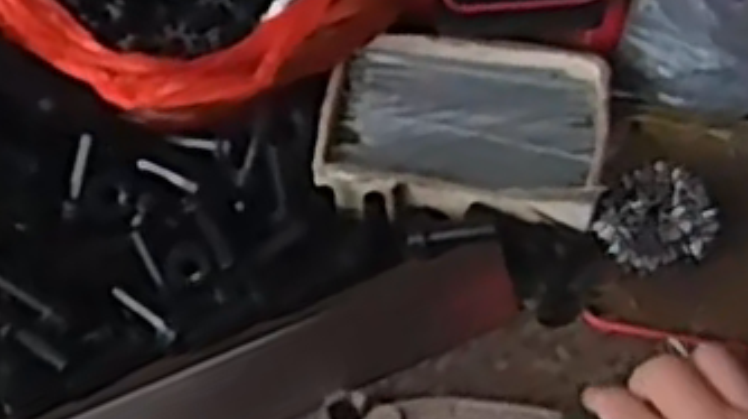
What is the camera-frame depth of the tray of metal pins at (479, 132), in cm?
58.3
